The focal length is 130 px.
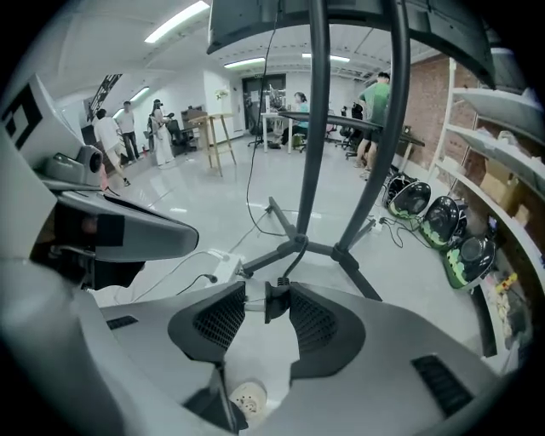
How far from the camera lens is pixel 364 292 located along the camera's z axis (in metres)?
0.42

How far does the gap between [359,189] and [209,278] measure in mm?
1632

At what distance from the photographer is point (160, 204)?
1117 millimetres

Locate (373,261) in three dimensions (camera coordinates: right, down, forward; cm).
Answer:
(60.6, 24.9, 62.0)

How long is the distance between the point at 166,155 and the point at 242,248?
3599mm

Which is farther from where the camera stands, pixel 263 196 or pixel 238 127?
pixel 238 127

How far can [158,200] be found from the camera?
1.19 metres

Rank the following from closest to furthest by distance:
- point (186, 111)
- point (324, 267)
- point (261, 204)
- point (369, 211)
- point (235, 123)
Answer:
point (369, 211) < point (324, 267) < point (261, 204) < point (186, 111) < point (235, 123)

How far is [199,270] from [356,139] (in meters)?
3.02

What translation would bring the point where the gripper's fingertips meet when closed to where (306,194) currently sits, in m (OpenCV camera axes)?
(0.131, -0.137, 0.315)

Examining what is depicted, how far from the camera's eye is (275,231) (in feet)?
2.69

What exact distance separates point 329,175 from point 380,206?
0.74m

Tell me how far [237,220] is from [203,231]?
24.1 centimetres

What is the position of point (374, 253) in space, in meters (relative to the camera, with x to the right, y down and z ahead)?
(0.649, 0.211, 0.664)

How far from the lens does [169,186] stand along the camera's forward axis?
4.788ft

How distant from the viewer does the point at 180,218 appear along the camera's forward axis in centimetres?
93.7

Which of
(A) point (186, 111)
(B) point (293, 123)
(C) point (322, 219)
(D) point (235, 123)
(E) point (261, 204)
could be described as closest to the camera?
(C) point (322, 219)

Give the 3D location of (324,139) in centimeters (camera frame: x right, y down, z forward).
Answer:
(15.0, -22.3, 31.0)

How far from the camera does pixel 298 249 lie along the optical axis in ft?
1.95

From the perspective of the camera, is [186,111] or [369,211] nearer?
[369,211]

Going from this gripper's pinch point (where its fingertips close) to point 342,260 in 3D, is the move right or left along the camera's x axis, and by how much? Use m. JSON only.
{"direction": "right", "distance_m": 0.333}

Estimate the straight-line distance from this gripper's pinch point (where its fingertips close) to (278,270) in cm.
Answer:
55.2

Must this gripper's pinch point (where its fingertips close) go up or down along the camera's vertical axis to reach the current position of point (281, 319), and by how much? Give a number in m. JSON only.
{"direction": "down", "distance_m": 0.355}

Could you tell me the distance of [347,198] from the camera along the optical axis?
113.1cm

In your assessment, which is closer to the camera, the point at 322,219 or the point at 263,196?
the point at 322,219

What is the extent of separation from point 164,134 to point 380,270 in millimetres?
4469

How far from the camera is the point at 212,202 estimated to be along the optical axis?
109.3 centimetres
